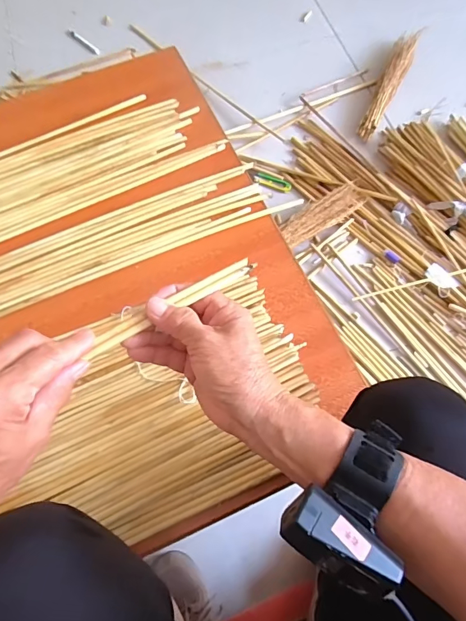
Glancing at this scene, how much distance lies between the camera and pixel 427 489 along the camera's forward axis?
0.864ft

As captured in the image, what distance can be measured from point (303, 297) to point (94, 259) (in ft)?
0.944

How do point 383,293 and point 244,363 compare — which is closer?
point 244,363

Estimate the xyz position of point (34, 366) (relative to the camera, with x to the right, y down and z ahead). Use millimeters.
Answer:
(-132, 38, 277)

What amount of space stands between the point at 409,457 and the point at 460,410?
0.094 meters

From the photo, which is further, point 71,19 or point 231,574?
point 71,19

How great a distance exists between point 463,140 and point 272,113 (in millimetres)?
425

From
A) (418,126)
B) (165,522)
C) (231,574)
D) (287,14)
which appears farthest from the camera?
(287,14)

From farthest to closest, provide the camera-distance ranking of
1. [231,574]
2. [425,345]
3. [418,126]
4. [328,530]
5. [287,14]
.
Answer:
1. [287,14]
2. [418,126]
3. [425,345]
4. [231,574]
5. [328,530]

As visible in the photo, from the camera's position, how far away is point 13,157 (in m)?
0.634

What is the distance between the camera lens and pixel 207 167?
2.026 feet

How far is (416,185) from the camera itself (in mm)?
869

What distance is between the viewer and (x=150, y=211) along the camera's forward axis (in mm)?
594

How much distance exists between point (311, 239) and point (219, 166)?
0.945 feet

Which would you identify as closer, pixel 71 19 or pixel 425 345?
pixel 425 345

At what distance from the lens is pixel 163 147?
24.93 inches

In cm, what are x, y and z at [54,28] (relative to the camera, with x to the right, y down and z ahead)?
(-47.3, -74.9, 110.0)

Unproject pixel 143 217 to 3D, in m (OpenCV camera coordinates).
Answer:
(-0.128, -0.133, 0.591)

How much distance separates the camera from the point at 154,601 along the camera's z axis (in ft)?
1.258

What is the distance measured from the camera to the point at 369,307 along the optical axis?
2.580ft

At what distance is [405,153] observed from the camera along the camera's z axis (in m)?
0.888

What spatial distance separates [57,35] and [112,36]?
14.7 centimetres

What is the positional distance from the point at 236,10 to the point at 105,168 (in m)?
0.803
